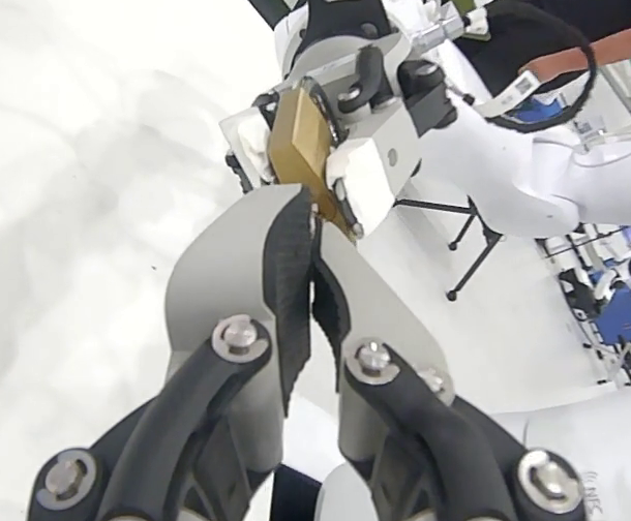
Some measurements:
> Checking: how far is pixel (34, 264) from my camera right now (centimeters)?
About 26.6 centimeters.
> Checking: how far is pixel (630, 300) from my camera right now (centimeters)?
About 486.0 centimeters.
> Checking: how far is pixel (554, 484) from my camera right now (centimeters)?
About 7.3 centimeters.
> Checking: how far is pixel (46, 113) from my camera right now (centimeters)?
About 30.5 centimeters.
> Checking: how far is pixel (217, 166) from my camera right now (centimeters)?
About 42.9 centimeters.
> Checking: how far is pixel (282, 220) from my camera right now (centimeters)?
About 11.1 centimeters.
